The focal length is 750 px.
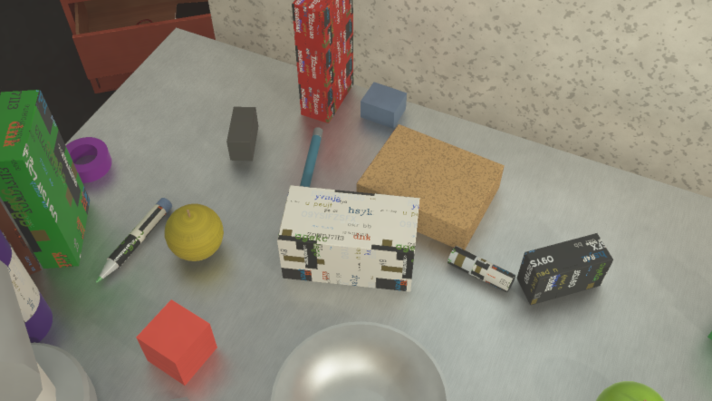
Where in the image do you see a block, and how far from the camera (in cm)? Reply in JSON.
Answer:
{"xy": [383, 104], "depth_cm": 91.7}

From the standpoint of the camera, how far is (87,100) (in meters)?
2.249

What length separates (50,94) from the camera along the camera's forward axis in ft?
7.426

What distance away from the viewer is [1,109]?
27.90 inches

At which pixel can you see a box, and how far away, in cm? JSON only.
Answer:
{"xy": [36, 178], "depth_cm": 70.1}

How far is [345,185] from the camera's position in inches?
34.42

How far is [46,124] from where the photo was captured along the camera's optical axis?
0.737 m

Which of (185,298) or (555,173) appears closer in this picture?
(185,298)

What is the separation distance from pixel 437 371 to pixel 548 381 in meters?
0.122

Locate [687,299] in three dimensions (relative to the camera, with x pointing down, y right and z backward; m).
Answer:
(0.104, 0.347, -0.778)

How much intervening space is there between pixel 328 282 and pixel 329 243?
71 mm

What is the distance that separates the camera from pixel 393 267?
29.60 inches

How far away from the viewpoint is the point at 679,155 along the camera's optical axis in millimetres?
959

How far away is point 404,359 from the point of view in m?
0.711

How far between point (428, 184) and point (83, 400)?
0.405 meters

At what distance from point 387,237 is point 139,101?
412mm

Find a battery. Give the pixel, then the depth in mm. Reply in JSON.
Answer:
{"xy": [481, 268], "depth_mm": 780}

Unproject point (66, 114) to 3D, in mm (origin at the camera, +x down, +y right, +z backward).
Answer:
(-251, -849, -2212)

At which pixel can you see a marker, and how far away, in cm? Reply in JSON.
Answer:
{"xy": [136, 237], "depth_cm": 81.2}
